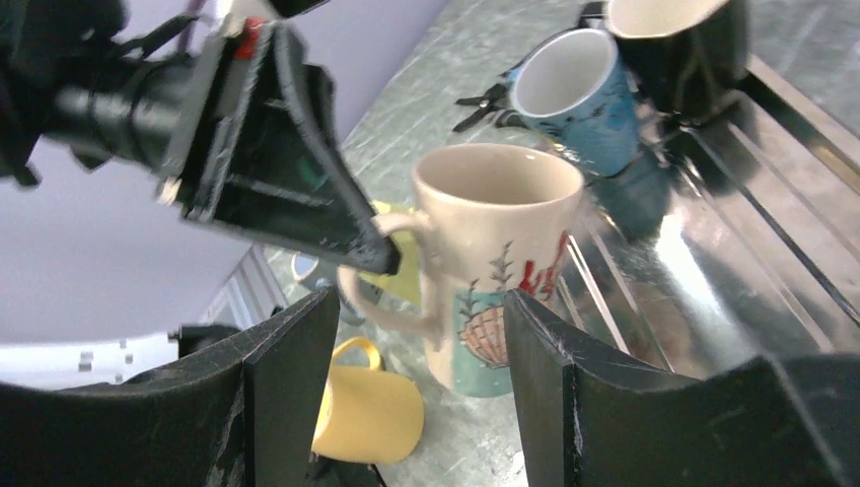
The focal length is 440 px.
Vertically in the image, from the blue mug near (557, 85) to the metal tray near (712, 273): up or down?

down

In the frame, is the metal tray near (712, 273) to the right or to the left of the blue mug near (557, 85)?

right

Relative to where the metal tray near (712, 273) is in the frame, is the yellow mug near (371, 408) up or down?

down

